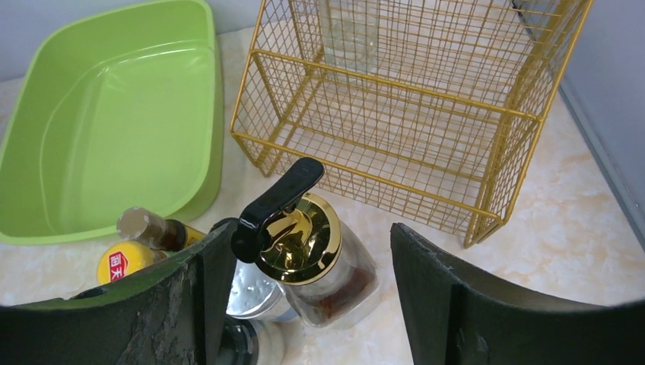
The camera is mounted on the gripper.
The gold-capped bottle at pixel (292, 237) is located 0.035 m from the end effector's fingertips.
